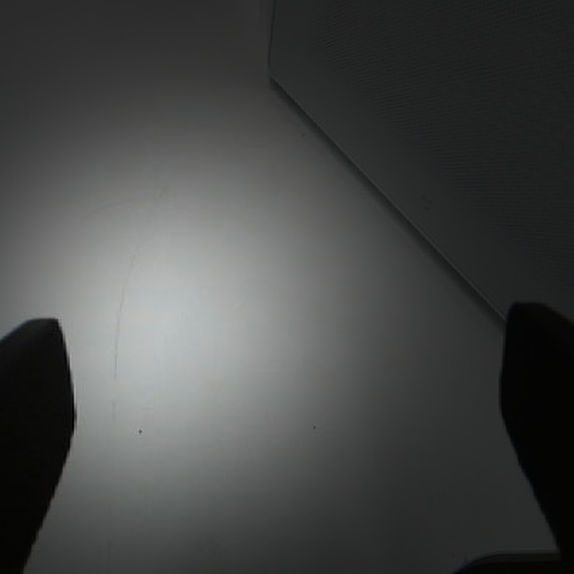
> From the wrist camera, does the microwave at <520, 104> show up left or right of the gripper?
For the microwave at <520, 104>, it's right.
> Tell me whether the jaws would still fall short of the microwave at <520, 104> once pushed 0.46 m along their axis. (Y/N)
N.
